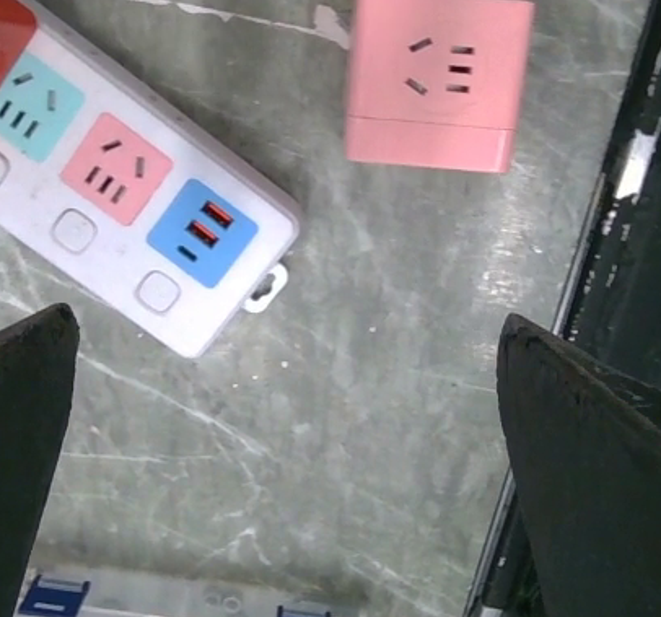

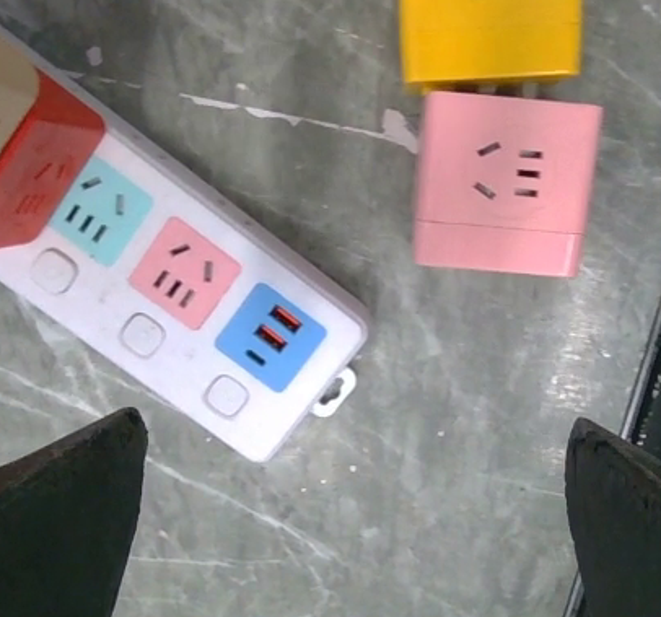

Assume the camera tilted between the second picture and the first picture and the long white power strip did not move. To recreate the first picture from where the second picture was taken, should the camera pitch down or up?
Down
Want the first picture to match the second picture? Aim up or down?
Up
